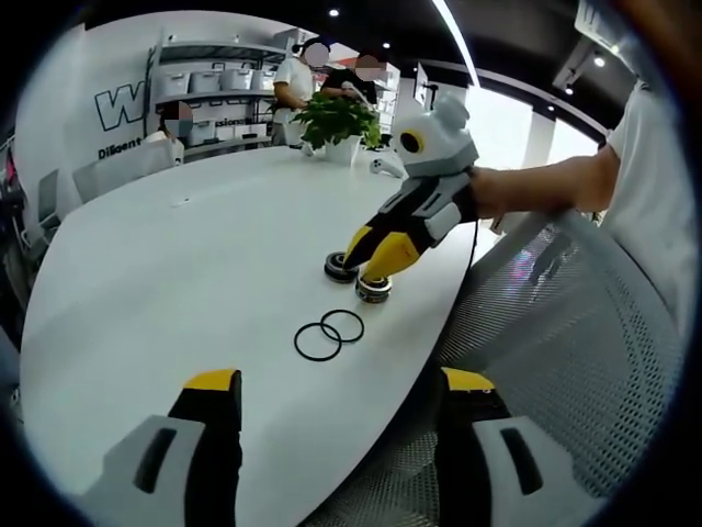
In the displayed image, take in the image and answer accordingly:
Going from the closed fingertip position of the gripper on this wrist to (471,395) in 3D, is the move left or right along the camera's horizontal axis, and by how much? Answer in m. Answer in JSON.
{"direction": "right", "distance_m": 0.047}

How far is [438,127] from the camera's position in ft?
0.55

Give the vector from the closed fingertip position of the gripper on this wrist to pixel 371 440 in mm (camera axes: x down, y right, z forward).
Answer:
(71, 15, 22)

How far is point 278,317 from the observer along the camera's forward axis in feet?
0.74

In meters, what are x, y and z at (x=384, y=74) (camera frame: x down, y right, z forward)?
(-3.718, 0.722, 3.241)

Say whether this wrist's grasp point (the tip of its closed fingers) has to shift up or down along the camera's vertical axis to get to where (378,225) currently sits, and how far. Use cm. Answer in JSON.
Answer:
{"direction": "up", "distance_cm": 10.0}

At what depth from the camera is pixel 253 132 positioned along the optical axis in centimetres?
222.1

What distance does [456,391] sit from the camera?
0.08 m

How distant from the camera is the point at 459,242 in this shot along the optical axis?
426mm

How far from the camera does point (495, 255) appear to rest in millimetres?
315

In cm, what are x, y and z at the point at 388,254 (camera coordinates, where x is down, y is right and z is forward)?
(-1.1, 3.4, 18.5)

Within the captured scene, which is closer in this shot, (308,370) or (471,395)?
(471,395)

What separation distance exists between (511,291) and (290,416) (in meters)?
0.28

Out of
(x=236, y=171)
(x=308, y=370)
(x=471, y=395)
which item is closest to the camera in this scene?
(x=471, y=395)

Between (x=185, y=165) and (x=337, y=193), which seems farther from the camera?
(x=185, y=165)

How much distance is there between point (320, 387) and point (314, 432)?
4.1 centimetres

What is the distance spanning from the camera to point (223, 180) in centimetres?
59.0

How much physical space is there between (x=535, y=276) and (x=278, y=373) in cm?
29.9

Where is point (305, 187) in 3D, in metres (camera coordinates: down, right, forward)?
(-0.212, -0.109, 0.576)

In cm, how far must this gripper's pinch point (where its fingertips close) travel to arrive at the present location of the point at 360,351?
9.3

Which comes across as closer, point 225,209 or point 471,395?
point 471,395

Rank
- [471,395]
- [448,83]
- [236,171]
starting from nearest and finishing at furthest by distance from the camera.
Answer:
[471,395], [236,171], [448,83]

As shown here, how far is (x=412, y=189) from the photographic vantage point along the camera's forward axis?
22.6 centimetres

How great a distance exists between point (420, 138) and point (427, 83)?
2.38 metres

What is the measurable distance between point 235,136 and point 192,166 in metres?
1.73

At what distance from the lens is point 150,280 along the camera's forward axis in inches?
9.09

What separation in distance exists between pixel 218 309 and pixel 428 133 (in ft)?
0.90
